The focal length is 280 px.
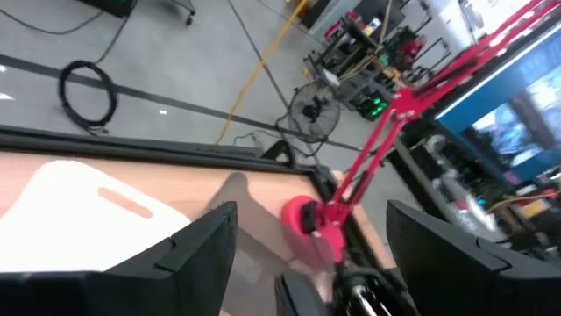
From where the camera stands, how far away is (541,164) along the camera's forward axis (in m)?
1.08

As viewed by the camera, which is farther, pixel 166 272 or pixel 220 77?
pixel 220 77

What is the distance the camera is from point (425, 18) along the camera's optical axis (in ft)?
15.34

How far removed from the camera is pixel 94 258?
28.6 centimetres

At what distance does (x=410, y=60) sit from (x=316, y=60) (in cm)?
162.6

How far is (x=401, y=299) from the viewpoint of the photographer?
214 millimetres

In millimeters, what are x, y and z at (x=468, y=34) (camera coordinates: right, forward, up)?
(2989, 4519, 2030)

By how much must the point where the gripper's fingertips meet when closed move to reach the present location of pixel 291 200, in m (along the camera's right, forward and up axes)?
(0.007, 0.439, -0.057)

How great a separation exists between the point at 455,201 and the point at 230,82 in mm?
2319

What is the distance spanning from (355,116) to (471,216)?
406.6 centimetres

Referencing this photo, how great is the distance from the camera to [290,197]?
22.92 inches

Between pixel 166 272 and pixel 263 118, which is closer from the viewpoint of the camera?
pixel 166 272

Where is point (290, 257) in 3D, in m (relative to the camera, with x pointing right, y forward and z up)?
(0.012, 0.446, -0.152)

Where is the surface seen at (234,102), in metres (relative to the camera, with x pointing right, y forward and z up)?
(-0.437, 2.571, 0.531)

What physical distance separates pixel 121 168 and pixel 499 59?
0.88m

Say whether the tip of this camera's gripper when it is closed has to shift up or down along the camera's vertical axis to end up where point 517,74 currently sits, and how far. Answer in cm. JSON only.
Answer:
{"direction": "up", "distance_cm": 24.9}

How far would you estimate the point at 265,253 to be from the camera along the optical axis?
433mm

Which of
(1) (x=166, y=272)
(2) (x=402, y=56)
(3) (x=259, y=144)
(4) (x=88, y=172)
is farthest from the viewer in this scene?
(2) (x=402, y=56)

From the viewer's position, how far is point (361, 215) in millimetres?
748

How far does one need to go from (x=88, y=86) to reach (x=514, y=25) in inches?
70.46

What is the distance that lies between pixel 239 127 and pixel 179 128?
59.6 centimetres

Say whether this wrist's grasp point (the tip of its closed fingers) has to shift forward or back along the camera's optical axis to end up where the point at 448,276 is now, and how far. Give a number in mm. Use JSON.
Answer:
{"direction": "back", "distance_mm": 39}

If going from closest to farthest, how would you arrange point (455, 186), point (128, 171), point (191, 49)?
point (128, 171)
point (455, 186)
point (191, 49)

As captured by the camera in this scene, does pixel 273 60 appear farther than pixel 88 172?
Yes

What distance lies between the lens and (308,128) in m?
2.77

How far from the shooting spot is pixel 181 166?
43.8cm

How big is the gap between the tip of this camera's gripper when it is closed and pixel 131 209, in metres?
0.24
